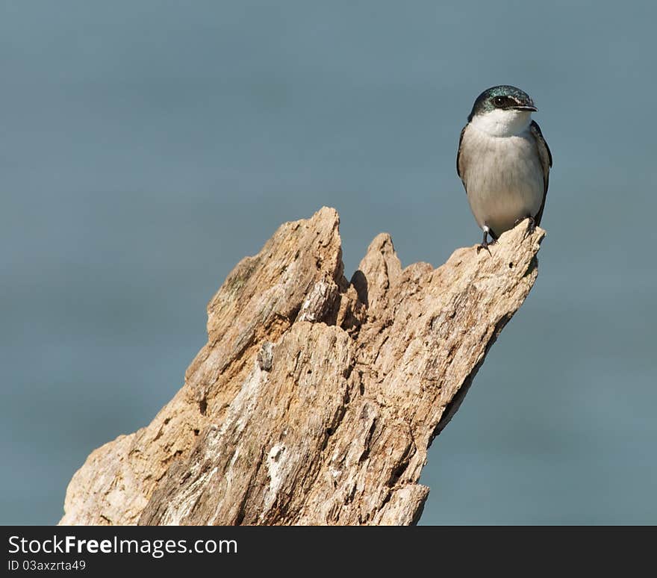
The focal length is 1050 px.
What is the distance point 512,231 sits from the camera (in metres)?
13.5

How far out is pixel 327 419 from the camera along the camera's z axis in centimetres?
1122

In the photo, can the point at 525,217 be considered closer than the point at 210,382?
No

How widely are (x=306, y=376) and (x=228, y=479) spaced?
1.39 m

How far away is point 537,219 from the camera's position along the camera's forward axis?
17.5m

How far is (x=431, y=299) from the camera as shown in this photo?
1291 centimetres

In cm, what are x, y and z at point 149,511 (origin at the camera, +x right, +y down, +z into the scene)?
(-191, 238, 1123)

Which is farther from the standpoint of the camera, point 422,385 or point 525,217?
point 525,217

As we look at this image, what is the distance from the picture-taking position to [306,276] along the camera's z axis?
12.5m

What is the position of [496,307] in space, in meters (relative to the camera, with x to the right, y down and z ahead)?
(1.98, 0.22, 12.35)

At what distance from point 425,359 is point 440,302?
0.84 m

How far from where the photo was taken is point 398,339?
493 inches

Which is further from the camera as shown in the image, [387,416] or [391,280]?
[391,280]

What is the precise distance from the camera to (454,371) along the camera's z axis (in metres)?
12.0

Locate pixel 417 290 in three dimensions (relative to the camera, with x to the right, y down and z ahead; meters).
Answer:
(1.13, 0.01, 13.28)

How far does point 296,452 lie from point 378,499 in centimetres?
100

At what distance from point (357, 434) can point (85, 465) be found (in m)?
3.45

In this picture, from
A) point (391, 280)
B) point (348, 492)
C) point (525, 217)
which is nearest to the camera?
point (348, 492)

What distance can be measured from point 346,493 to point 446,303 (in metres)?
2.71

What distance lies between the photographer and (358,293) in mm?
13328

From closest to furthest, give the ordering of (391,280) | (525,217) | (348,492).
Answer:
1. (348,492)
2. (391,280)
3. (525,217)
